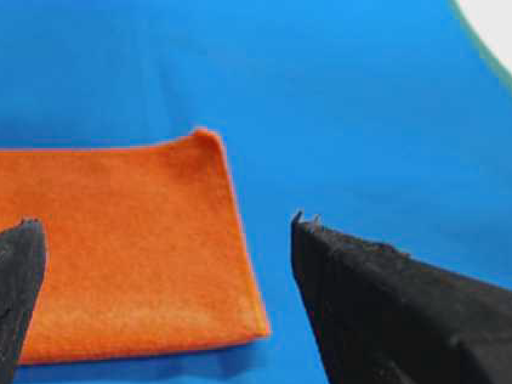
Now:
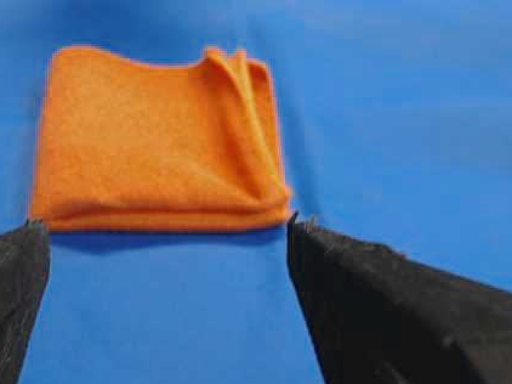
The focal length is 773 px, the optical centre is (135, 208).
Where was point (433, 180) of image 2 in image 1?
hidden
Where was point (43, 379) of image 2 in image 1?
out of view
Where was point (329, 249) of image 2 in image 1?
on the gripper
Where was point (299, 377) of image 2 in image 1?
out of view
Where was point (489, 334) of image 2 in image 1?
on the gripper
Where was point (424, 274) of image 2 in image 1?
on the gripper
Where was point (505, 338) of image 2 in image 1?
on the gripper
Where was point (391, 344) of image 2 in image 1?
on the gripper
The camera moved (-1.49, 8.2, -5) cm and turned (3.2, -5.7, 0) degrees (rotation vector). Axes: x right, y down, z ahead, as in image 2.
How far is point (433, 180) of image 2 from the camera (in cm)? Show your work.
Match in image 1: hidden, so can't triangulate
Estimated depth ~ 44.2 cm
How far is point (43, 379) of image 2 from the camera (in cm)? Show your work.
Match in image 1: out of view, so can't triangulate
Estimated depth ~ 34.4 cm
